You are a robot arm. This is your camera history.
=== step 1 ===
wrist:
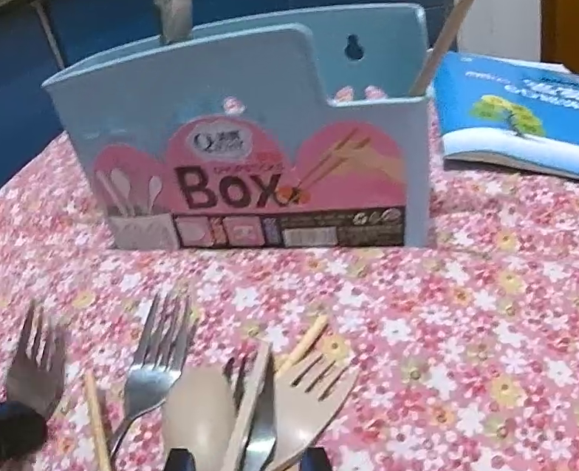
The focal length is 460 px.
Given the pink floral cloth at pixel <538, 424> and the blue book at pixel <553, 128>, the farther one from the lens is the blue book.
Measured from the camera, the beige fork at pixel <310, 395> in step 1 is 158 mm away.
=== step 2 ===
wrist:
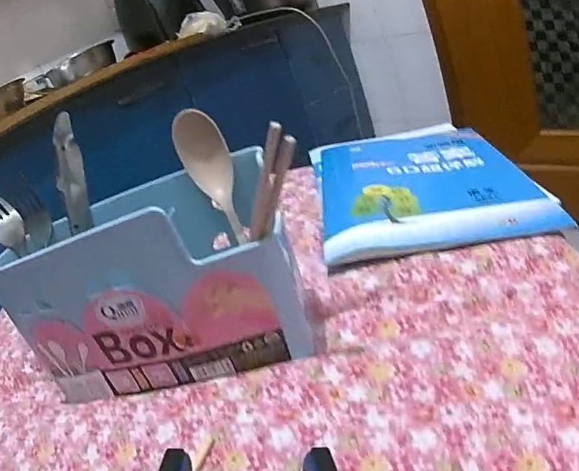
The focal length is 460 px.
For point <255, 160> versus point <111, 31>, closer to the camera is point <255, 160>.
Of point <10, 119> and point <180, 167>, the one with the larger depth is point <180, 167>.
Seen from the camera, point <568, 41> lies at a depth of 1039 mm.
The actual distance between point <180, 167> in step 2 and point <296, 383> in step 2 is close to 768 mm.
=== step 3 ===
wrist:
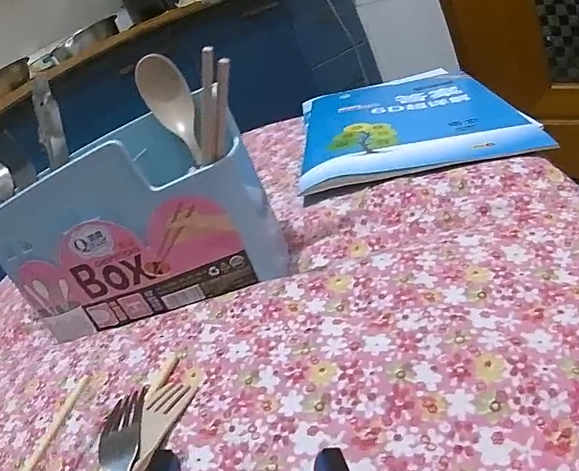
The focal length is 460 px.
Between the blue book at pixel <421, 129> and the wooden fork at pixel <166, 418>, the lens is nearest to the wooden fork.
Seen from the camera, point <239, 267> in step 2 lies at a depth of 236 mm.
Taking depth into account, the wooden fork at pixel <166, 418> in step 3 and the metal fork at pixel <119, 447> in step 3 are 26 mm apart.
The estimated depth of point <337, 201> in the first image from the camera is 218 mm.
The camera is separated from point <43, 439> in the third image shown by 210 mm.
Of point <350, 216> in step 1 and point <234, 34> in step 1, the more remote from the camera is point <350, 216> in step 1.
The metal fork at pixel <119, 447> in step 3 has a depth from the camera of 177 mm.
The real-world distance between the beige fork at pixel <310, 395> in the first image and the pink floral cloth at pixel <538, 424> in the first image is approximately 87 mm.
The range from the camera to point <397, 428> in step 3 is 150 mm.
